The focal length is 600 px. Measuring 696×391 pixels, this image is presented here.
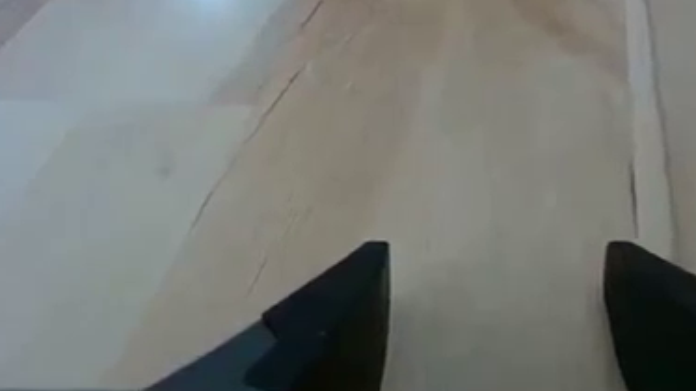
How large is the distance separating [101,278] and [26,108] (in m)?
0.070

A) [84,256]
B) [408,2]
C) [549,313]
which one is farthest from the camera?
[408,2]

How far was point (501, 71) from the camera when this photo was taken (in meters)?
0.153

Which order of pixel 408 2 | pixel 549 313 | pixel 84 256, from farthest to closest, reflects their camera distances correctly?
pixel 408 2, pixel 84 256, pixel 549 313

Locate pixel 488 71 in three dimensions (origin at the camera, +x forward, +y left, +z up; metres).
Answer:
(0.154, -0.037, 0.033)

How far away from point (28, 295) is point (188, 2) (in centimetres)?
10.7

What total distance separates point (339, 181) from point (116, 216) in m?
0.051

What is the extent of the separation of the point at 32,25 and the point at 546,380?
7.63 inches

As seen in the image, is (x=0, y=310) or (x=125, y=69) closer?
(x=0, y=310)

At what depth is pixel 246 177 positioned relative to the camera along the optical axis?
0.146m

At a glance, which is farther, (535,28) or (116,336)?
(535,28)

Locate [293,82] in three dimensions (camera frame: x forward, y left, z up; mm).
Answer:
(166, 14, 31)

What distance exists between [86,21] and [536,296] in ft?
0.553

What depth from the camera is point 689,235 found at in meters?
0.112

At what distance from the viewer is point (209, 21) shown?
0.633ft

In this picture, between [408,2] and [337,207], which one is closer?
[337,207]

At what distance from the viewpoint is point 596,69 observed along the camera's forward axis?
147 millimetres

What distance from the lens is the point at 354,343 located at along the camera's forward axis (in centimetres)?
8.1

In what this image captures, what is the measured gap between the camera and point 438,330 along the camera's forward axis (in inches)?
4.41

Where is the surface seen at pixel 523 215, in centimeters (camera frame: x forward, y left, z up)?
(12.4, -3.7, -0.4)

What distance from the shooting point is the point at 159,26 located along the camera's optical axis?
19.5 centimetres

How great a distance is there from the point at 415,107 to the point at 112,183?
7.5 centimetres

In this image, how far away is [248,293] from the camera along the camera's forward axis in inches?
4.96
